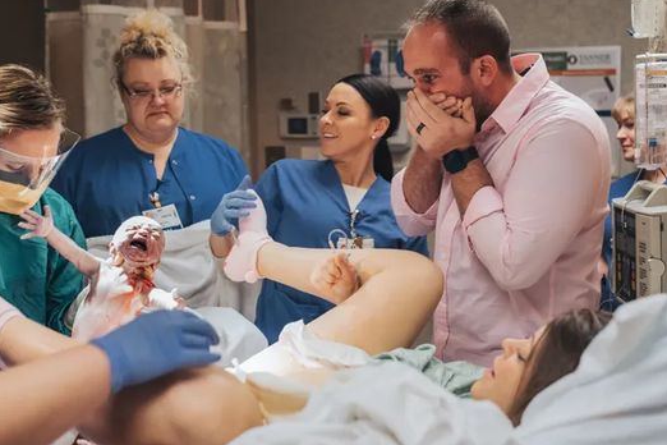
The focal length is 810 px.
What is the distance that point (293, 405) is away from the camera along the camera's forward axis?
1.06 m

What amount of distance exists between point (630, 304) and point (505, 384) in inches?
8.9

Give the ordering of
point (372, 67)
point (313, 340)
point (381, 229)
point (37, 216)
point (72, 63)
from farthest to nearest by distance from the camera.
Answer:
point (372, 67), point (72, 63), point (381, 229), point (37, 216), point (313, 340)

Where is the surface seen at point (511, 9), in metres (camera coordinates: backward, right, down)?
(-4.08, 0.91, -1.09)

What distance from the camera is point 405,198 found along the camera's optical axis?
5.63 feet

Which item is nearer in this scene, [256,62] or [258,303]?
[258,303]

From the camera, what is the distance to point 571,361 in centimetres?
117

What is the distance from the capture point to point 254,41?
464cm

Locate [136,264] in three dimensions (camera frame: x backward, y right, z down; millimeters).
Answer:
(-1439, -349, 73)

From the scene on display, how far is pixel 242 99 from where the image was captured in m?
3.81

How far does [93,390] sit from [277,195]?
5.35 feet

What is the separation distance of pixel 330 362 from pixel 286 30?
353cm

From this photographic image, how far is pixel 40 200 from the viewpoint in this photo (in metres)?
1.81

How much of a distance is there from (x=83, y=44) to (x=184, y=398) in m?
2.42

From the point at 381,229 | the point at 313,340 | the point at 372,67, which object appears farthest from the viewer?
the point at 372,67

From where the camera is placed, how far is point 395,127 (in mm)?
2557

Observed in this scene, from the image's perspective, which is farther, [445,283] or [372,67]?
[372,67]

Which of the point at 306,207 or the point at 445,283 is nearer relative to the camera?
the point at 445,283

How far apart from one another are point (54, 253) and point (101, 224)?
0.51m

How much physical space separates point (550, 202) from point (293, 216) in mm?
1102

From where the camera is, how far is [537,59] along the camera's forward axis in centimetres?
162

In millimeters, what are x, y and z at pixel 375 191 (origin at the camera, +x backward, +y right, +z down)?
(-2428, 125, -95)

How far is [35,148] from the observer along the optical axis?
1581 millimetres
